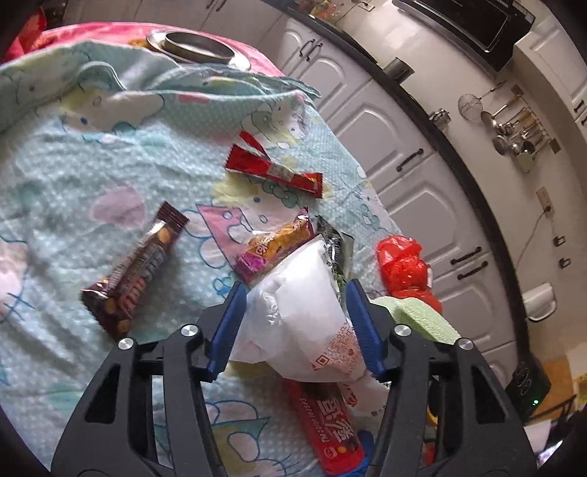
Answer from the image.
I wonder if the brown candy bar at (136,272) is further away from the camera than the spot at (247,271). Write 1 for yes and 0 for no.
0

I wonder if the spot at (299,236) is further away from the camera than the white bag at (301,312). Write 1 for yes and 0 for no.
1

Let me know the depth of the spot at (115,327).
Depth: 7.9 cm.

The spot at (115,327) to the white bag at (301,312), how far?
roughly 9.2 cm

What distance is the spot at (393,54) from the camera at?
103.5 cm, roughly.

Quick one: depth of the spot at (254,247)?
It's 14.9 cm away.

